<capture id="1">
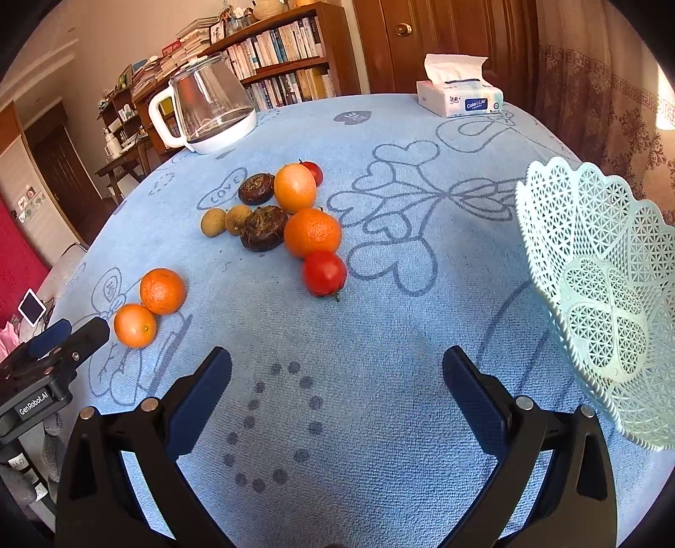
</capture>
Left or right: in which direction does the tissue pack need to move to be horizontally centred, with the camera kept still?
left
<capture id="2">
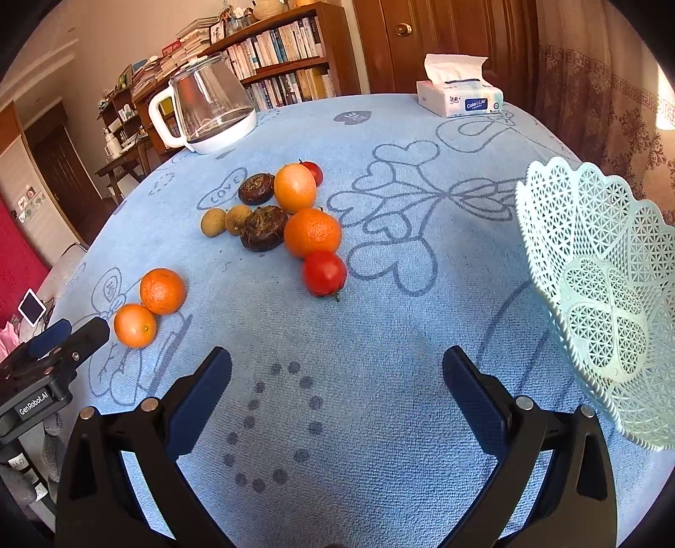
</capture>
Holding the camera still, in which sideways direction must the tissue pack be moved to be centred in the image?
left
